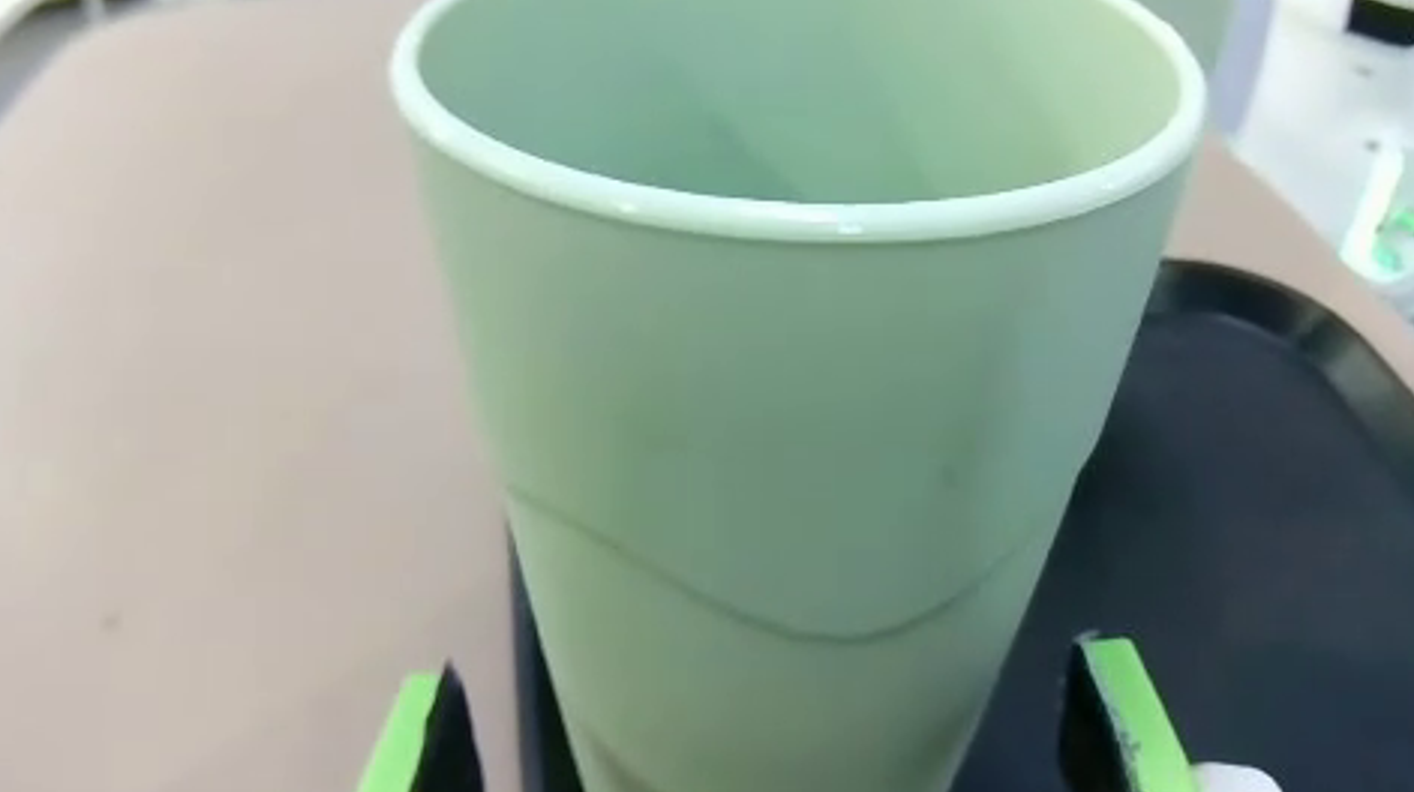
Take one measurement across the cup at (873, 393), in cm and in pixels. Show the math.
Real span ≈ 6.8 cm
Endpoints: (505, 488), (1136, 326)
Apparent span = √((1136 - 505)² + (488 - 326)²) = 651 px
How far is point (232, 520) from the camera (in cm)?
27.5
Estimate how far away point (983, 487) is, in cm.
9.9
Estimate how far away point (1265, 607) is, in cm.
23.9
